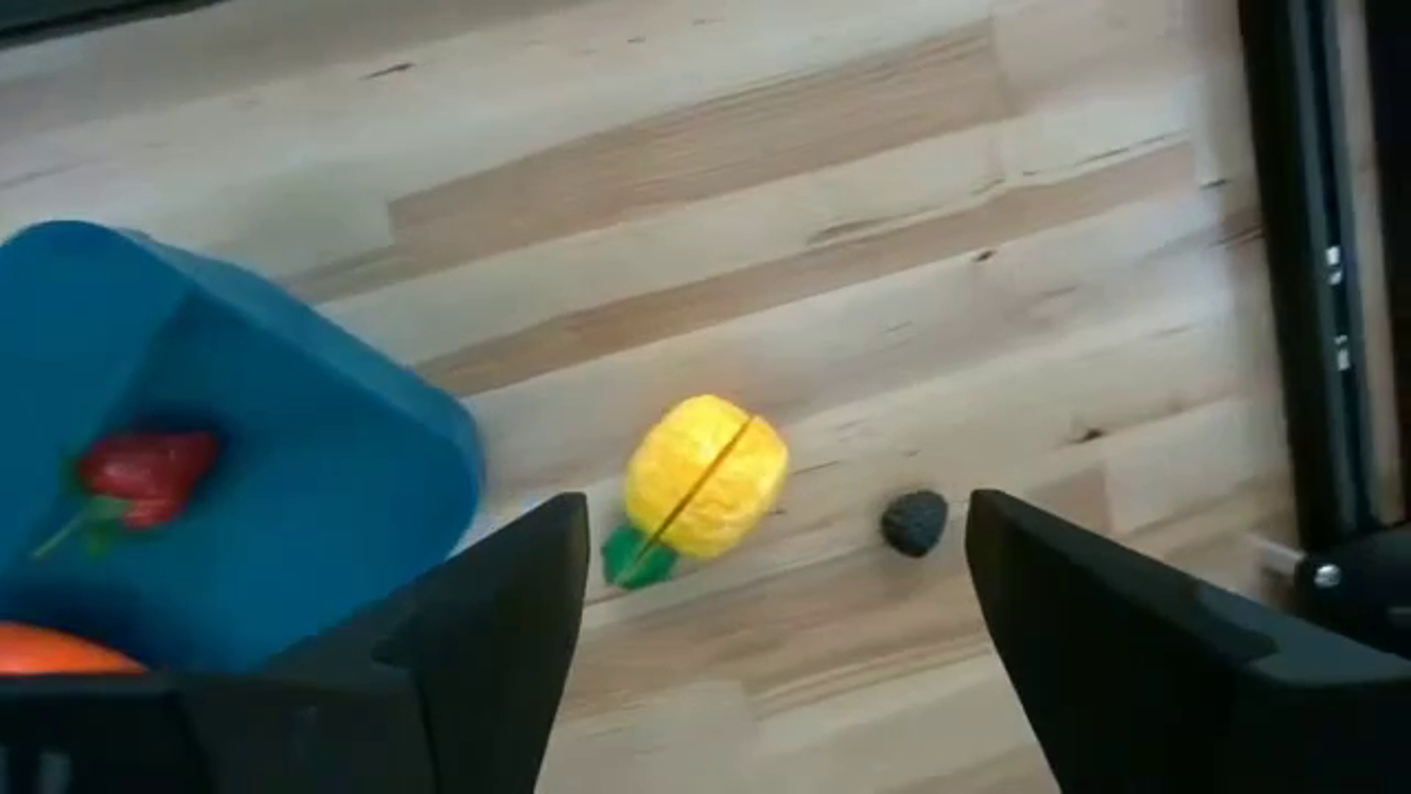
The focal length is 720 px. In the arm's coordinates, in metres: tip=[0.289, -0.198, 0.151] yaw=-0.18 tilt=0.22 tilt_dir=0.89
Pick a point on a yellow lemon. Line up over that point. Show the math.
Yellow lemon: at (704, 479)
Going straight down, the gripper lands at: (701, 375)
Error right in the picture ≈ -0.003 m
Error up in the picture ≈ -0.027 m
Picture right, in the arm's axes = (cos(yaw), sin(yaw)) = (cos(-0.18), sin(-0.18)) = (0.984, -0.179)
Picture up, in the arm's axes = (-sin(yaw), cos(yaw)) = (0.179, 0.984)
Move = error right × picture right + error up × picture up = -0.003 × (0.984, -0.179) + (-0.027) × (0.179, 0.984) = (-0.008, -0.026) m
Goal = tip + move = (0.289, -0.198) + (-0.008, -0.026) = (0.281, -0.224) m
Length of the move = √((-0.008)² + (-0.026)²) = 0.027 m
Lined up before the move (within 0.02 m)? 0.027 ≥ 0.02, so no
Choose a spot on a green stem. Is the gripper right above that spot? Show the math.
Green stem: at (104, 508)
Going straight down, the gripper lands at: (701, 375)
Error right in the picture ≈ -0.181 m
Error up in the picture ≈ -0.032 m
Picture right, in the arm's axes = (cos(yaw), sin(yaw)) = (cos(-0.18), sin(-0.18)) = (0.984, -0.179)
Picture up, in the arm's axes = (-sin(yaw), cos(yaw)) = (0.179, 0.984)
Move = error right × picture right + error up × picture up = -0.181 × (0.984, -0.179) + (-0.032) × (0.179, 0.984) = (-0.184, 0.001) m
Goal = tip + move = (0.289, -0.198) + (-0.184, 0.001) = (0.105, -0.197) m
Length of the move = √((-0.184)² + 0.001²) = 0.184 m
Lined up (within 0.02 m)? 0.184 ≥ 0.02, so no
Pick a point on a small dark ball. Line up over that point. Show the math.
Small dark ball: at (916, 523)
Going straight down, the gripper lands at: (701, 375)
Error right in the picture ≈ 0.079 m
Error up in the picture ≈ -0.055 m
Picture right, in the arm's axes = (cos(yaw), sin(yaw)) = (cos(-0.18), sin(-0.18)) = (0.984, -0.179)
Picture up, in the arm's axes = (-sin(yaw), cos(yaw)) = (0.179, 0.984)
Move = error right × picture right + error up × picture up = 0.079 × (0.984, -0.179) + (-0.055) × (0.179, 0.984) = (0.068, -0.068) m
Goal = tip + move = (0.289, -0.198) + (0.068, -0.068) = (0.357, -0.266) m
Length of the move = √(0.068² + (-0.068)²) = 0.096 m
Lined up before the move (within 0.02 m)? 0.096 ≥ 0.02, so no
